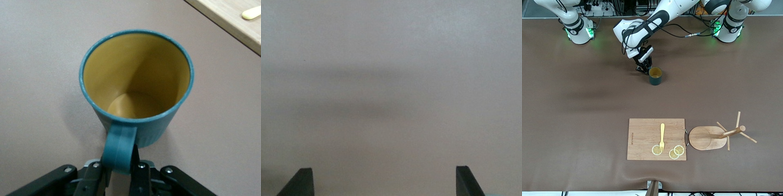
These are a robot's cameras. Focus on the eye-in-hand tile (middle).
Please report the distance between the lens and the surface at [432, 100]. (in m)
0.604 m

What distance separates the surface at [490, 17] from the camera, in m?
0.547 m

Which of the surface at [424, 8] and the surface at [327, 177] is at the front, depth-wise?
the surface at [424, 8]

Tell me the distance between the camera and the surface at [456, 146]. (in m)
0.626 m

